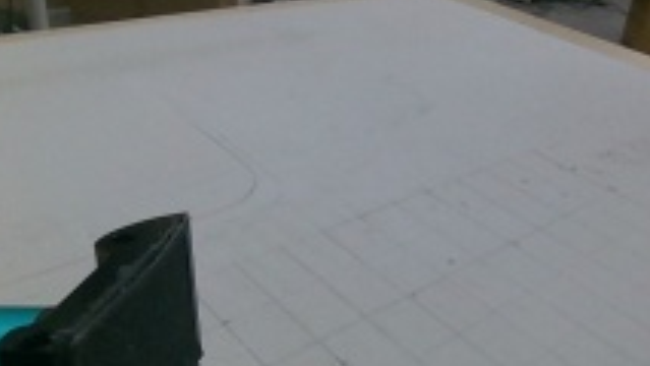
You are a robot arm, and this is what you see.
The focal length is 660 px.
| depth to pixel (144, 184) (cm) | 28.2 |
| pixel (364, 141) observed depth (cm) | 33.2 |
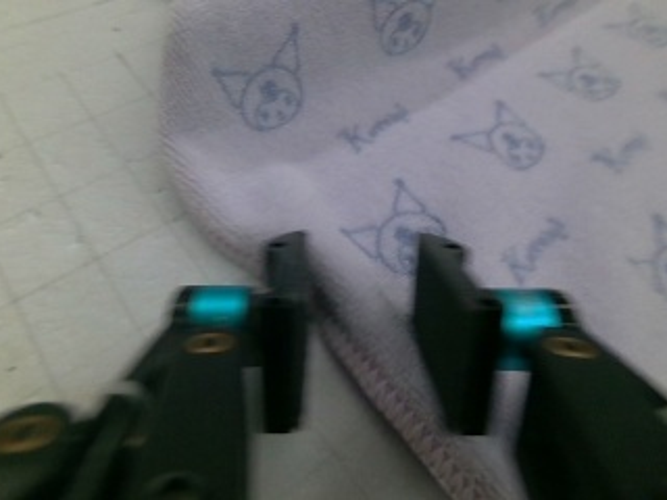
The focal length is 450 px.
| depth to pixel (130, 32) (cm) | 16.0 |
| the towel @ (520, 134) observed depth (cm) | 15.4 |
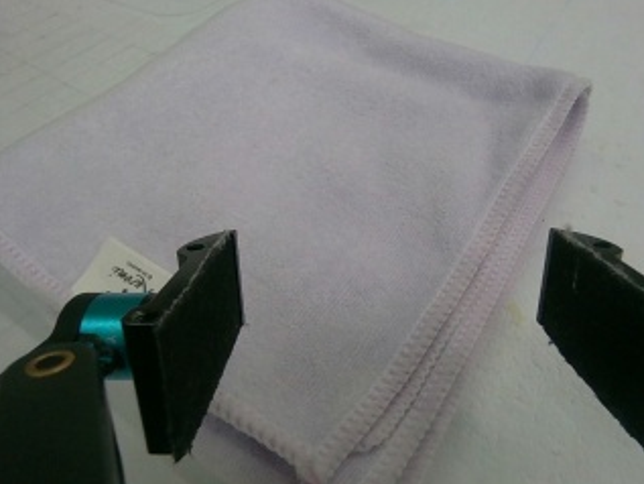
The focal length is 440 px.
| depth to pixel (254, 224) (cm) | 18.3 |
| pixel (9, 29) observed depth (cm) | 29.9 |
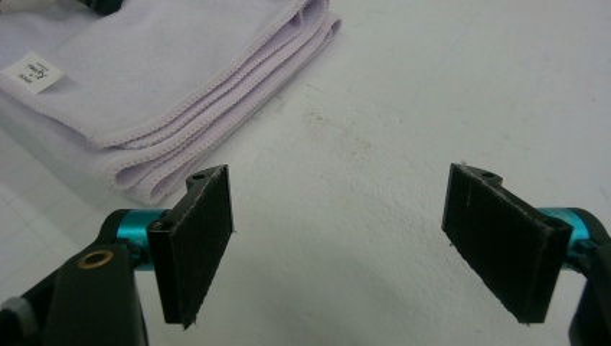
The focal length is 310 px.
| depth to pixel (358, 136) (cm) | 18.4 |
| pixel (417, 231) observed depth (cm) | 14.8 |
